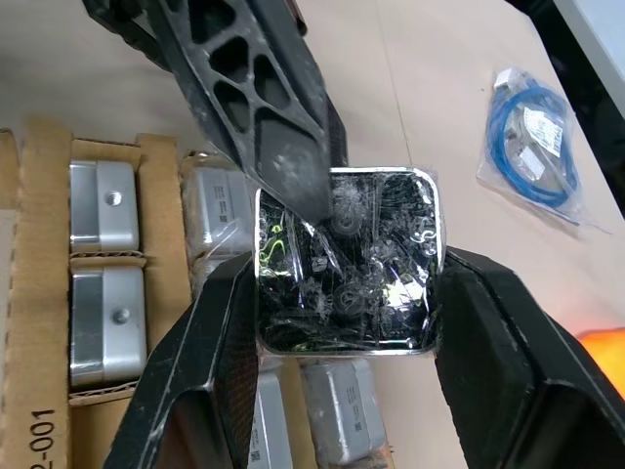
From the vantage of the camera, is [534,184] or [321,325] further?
[534,184]

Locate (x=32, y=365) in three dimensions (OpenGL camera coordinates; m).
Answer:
(-0.090, -0.043, -0.125)

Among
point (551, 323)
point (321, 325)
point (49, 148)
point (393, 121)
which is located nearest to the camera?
point (551, 323)

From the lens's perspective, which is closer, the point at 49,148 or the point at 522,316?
the point at 522,316

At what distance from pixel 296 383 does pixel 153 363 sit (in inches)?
4.61

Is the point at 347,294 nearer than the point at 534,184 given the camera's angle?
Yes

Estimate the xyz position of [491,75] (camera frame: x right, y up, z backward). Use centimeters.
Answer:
(22.7, 19.6, -47.3)

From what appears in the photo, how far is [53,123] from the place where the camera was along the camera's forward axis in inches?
6.43

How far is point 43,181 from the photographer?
0.499ft

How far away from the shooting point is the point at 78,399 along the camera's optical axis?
0.126m

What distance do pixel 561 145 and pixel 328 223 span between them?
395 millimetres

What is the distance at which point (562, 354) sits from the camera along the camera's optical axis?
0.059m

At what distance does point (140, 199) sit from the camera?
170mm

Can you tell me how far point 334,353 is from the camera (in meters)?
0.083

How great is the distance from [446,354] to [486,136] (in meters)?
0.371

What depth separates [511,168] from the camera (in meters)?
0.361

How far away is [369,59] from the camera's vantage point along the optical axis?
0.367 m

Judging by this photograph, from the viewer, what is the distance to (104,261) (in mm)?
148

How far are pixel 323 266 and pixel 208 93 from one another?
42 mm

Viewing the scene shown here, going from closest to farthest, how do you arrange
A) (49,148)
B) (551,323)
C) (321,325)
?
(551,323) < (321,325) < (49,148)

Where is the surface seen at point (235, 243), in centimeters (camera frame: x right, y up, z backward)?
(-3.2, -0.4, -17.2)

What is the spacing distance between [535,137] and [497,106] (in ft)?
0.197

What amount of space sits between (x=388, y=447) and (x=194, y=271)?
0.118m
